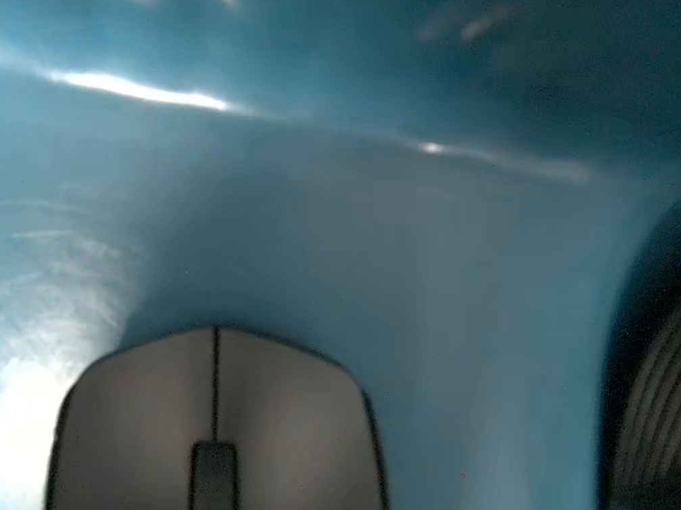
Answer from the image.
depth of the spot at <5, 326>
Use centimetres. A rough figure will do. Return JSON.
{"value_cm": 7}
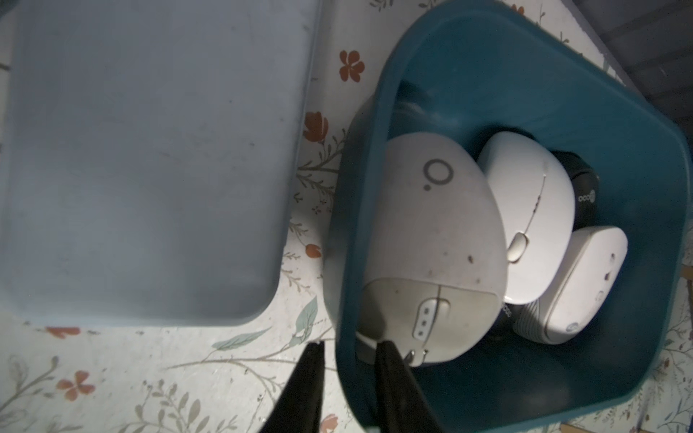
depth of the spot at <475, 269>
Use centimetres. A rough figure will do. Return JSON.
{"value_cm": 9}
